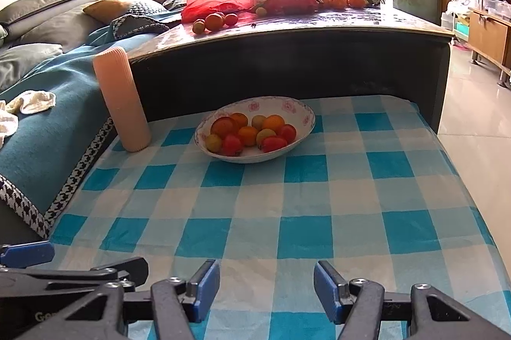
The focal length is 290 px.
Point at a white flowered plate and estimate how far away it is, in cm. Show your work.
Pixel: (297, 113)
Endpoints: (194, 141), (315, 118)
Apparent size = sqrt((315 - 194)^2 + (141 - 118)^2) = 123 px
Physical size: about 18.1 cm
Distance from the camera = focal length * physical size / apparent size = 290 * 18.1 / 123 = 42.7 cm
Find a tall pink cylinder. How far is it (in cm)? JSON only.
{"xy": [112, 68], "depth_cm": 37.5}
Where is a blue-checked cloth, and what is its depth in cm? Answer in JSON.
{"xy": [370, 195], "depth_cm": 32.5}
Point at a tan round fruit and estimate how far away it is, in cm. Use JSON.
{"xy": [267, 132], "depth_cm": 40.0}
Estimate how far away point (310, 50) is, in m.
0.437
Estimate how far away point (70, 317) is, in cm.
6.3
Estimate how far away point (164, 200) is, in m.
0.377
